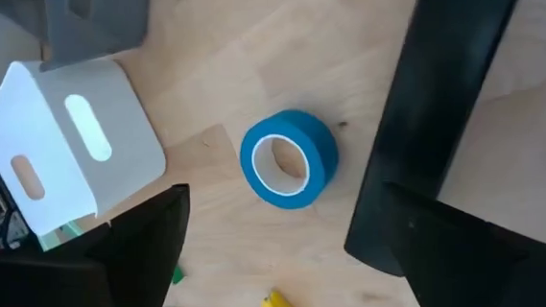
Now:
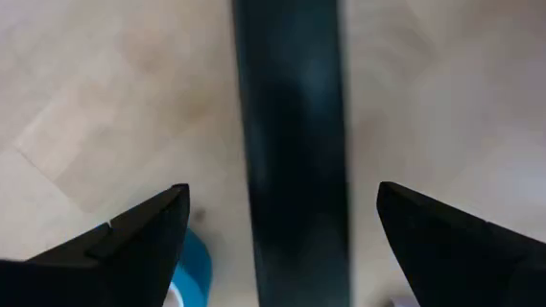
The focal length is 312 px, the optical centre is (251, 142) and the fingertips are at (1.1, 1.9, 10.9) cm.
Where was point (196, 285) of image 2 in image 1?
[318, 154]
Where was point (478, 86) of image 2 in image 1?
out of view
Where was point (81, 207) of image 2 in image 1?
[266, 92]
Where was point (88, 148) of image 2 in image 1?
[286, 51]
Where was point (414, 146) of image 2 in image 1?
out of view
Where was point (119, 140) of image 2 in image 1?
[307, 51]
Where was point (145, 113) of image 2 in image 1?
[332, 35]
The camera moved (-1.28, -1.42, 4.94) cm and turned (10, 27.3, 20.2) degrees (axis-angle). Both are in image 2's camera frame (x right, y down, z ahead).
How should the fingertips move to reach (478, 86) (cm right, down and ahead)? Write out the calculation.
Match in image 1: out of view, so can't triangulate
Estimated depth ≈ 13.1 cm
Right of the camera = (x - centre x) · depth / focal length = (478 - 251) · 13.1 / 312 = 9.5 cm
Down from the camera = (y - centre y) · depth / focal length = (86 - 142) · 13.1 / 312 = -2.4 cm
Offset = (right, down, depth) - fingertips = (9.5, -2.4, 13.1) - (1.1, 1.9, 10.9) = (8.4, -4.3, 2.2) cm
Is that point where the fingertips would close? no
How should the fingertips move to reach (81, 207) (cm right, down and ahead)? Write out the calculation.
Match in image 1: (266, 92)
Lens distortion: small
Without the rotation = (266, 92) rotated by (-10, -27.3, -20.2) degrees = (102, 170)
Shift in y = 170 - 207 = -37 px
Pixels from centre = 170 - 142 = 28 px
Depth = (focal length · move down - pixels from centre · move ahead) / shift = (312 · (-1.42) - 28 · 4.94) / (-37) = (-443.04 - 138.32) / (-37) = -581.36 / (-37) = 15.7 cm
Right of the camera = (x - centre x) · depth / focal length = (81 - 251) · 15.7 / 312 = -8.6 cm
Down from the camera = (y - centre y) · depth / focal length = (207 - 142) · 15.7 / 312 = 3.3 cm
Offset = (right, down, depth) - fingertips = (-8.6, 3.3, 15.7) - (1.1, 1.9, 10.9) = (-9.7, 1.4, 4.8) cm
Is that point where the fingertips would close? no
